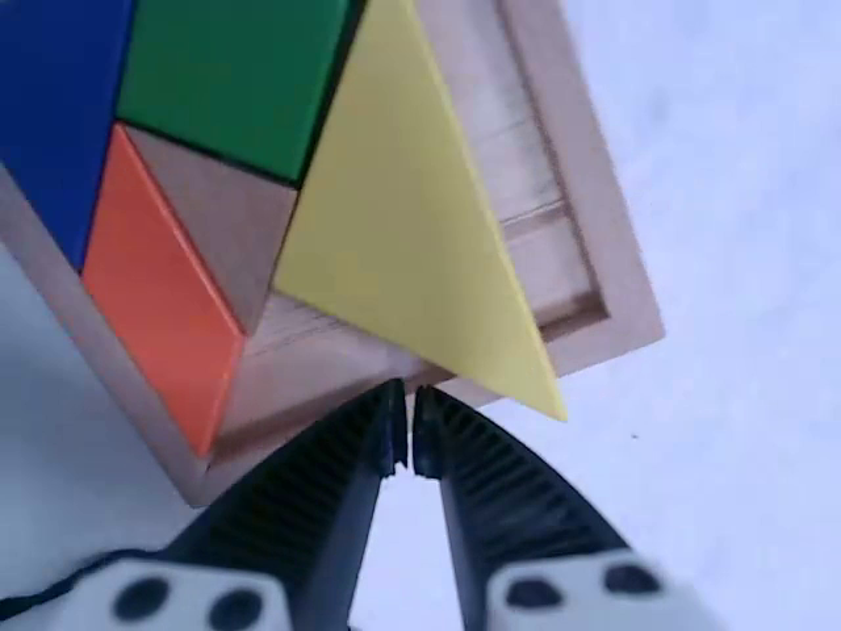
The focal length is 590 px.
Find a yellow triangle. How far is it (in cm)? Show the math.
Position in the image: (394, 250)
Endpoints: (273, 283), (488, 201)
Span in the image = sqrt((488 - 273)^2 + (283 - 201)^2) = 230 px
True span ≈ 4.8 cm
Distance = focal length * true span / span in the image = 590 * 4.8 / 230 = 12.3 cm
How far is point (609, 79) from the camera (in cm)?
11.8
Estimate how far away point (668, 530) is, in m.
0.15
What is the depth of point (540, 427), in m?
0.14
